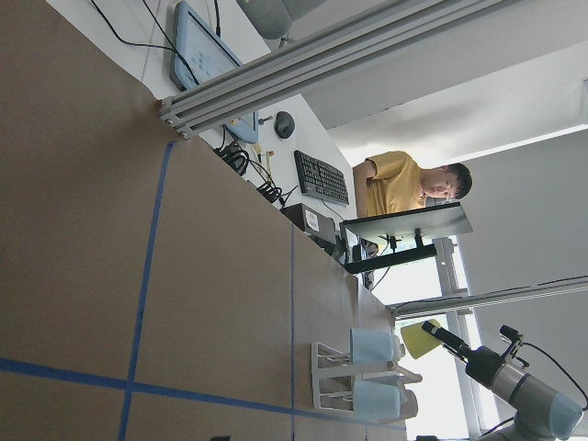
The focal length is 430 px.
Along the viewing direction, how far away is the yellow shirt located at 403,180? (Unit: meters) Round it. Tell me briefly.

2.4 metres, roughly.

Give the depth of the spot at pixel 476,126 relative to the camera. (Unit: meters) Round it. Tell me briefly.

Maybe 2.6 metres.

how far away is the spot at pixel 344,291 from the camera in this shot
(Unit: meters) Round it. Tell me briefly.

Around 1.2 metres.

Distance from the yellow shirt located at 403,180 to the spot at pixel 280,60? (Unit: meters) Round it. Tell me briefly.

Close to 1.9 metres.

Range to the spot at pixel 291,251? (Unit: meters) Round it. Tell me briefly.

Maybe 0.9 metres.

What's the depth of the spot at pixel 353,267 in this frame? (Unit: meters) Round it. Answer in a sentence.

Its depth is about 1.4 metres.

